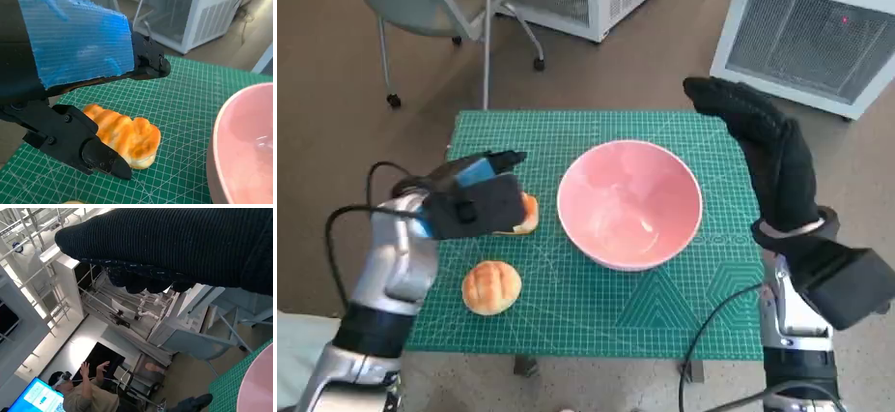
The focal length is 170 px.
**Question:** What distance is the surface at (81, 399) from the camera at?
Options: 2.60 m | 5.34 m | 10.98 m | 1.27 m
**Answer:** 1.27 m

